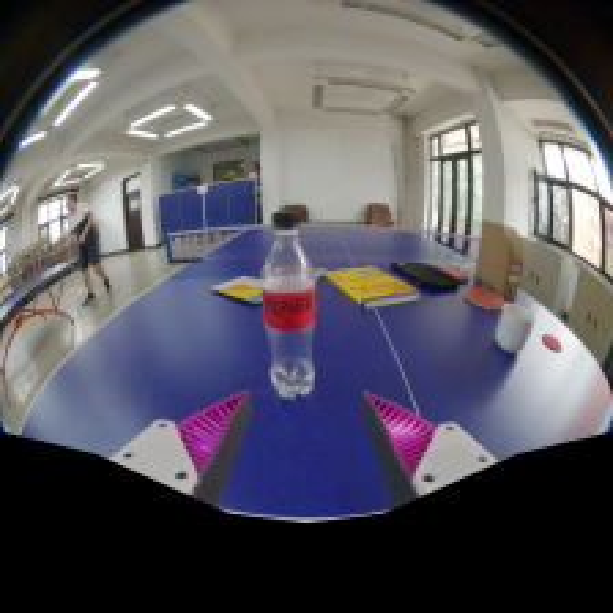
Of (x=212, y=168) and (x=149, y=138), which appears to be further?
(x=212, y=168)

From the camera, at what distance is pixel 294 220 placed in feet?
0.781

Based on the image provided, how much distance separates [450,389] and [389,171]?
6.619 metres

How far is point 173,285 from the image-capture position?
779 millimetres

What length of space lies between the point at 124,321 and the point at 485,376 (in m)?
0.869

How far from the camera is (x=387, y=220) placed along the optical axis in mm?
5739

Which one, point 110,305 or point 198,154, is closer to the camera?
point 110,305

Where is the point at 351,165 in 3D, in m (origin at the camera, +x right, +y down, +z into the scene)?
(1.165, -3.655, 5.402)

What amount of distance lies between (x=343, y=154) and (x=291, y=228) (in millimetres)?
6407

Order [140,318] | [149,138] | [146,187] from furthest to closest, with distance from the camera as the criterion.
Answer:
[146,187] → [149,138] → [140,318]

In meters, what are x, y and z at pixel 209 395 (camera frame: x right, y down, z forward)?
(-0.147, 0.135, 0.322)

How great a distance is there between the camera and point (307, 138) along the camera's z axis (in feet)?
16.698

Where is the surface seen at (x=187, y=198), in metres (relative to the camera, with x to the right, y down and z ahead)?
(-3.333, -2.996, 5.589)

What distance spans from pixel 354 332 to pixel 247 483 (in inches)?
14.06

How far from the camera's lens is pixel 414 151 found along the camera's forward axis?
16.361 feet

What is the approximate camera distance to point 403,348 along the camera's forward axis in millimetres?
424

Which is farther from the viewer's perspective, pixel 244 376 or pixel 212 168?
pixel 212 168

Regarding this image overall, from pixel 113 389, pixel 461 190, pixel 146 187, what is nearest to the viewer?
pixel 113 389

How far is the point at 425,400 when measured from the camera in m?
0.300

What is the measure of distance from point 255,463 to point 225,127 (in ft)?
23.588

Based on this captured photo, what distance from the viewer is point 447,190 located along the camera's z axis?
166.05 inches

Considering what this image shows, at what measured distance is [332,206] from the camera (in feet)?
19.420

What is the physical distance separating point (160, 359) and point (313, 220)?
619.8 cm
